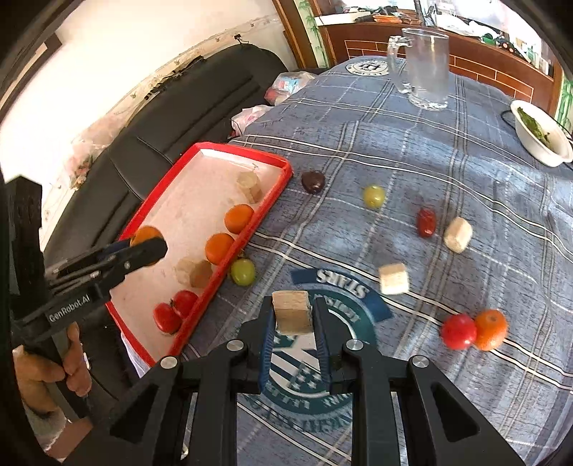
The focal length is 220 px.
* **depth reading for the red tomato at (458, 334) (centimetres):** 12.2
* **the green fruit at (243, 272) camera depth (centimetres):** 21.8
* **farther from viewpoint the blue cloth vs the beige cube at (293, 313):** blue cloth
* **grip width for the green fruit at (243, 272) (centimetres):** 2.6
